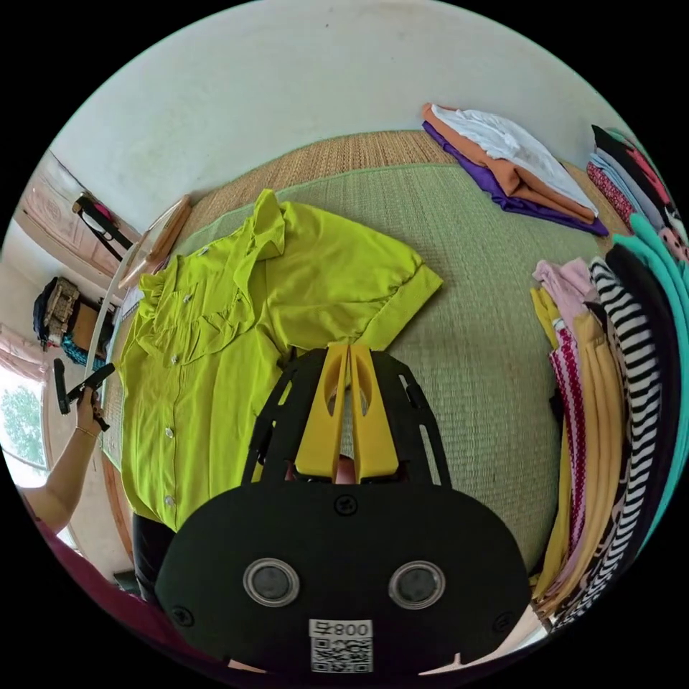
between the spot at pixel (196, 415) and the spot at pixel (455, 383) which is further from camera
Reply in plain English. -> Depth comparison of the spot at pixel (196, 415) and the spot at pixel (455, 383): the farther is the spot at pixel (196, 415).
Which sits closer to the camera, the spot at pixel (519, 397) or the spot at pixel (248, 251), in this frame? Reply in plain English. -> Of the two, the spot at pixel (519, 397) and the spot at pixel (248, 251), the one nearest the camera is the spot at pixel (519, 397).
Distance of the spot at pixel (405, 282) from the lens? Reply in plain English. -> Along the camera's viewing axis, the spot at pixel (405, 282) is 10.0 inches out.
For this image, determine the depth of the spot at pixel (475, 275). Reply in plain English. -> Looking through the camera, the spot at pixel (475, 275) is about 9.5 inches away.
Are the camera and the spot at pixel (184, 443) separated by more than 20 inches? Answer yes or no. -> No.
